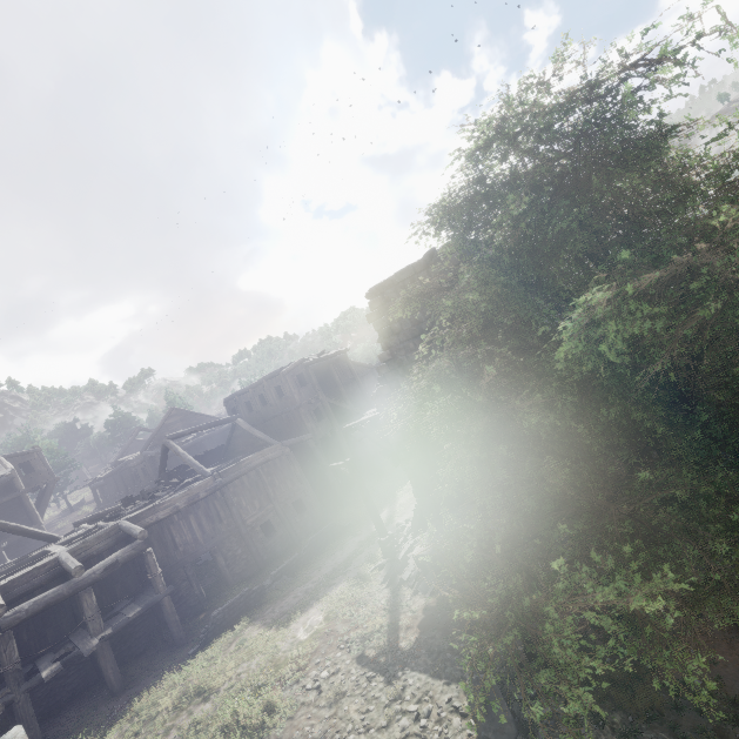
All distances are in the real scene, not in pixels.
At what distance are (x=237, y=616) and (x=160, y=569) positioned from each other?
388 centimetres

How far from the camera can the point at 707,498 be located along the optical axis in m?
3.98

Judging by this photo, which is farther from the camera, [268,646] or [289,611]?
[289,611]

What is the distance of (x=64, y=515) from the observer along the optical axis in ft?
144

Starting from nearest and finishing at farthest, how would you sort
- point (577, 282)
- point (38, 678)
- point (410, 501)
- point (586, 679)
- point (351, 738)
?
point (577, 282) → point (586, 679) → point (351, 738) → point (38, 678) → point (410, 501)

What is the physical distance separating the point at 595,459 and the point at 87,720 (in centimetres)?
1844

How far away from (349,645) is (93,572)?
1043cm

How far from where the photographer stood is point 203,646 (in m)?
15.0

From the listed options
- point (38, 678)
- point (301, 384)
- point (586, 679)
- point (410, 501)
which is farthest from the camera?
point (301, 384)

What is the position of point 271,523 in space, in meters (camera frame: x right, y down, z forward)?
(-5.72, 9.07, 22.15)

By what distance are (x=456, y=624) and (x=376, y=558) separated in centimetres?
620

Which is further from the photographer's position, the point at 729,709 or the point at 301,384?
the point at 301,384

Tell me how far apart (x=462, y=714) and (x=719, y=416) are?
7.96 meters

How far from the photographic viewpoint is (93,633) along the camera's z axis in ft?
45.9

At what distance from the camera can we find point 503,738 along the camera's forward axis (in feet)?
24.0

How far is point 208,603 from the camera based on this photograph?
60.9 ft

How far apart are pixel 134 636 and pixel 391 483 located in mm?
16009

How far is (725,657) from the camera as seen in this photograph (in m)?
7.46

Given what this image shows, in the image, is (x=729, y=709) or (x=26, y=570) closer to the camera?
(x=729, y=709)

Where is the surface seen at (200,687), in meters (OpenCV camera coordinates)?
(-5.51, 10.40, 12.30)

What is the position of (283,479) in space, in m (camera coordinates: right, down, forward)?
(-5.37, 6.96, 23.64)

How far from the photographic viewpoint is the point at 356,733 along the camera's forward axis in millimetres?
8656

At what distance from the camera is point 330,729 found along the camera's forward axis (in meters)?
9.02
